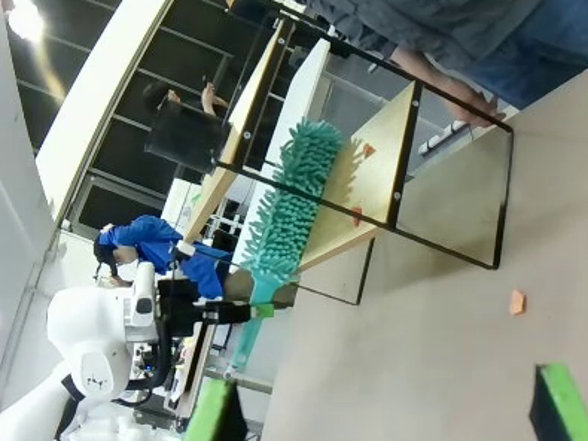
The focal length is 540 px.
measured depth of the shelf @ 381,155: 0.658 m.
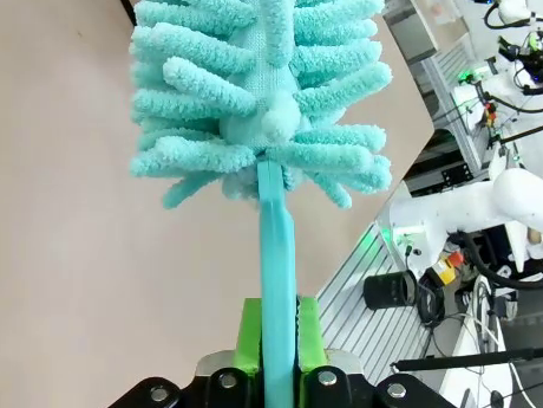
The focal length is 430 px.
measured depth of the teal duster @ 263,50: 0.106 m.
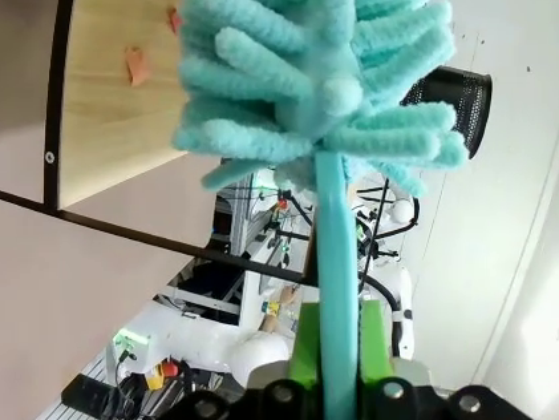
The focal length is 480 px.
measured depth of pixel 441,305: 3.935 m.
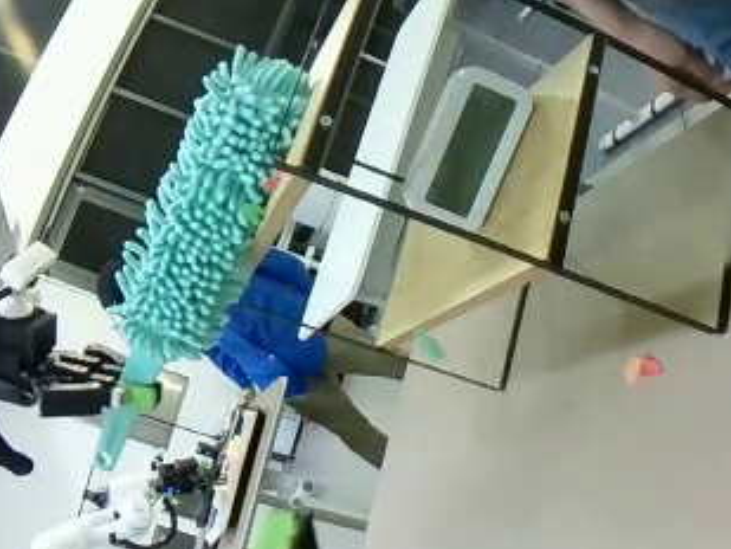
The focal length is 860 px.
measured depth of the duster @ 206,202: 0.689 m.
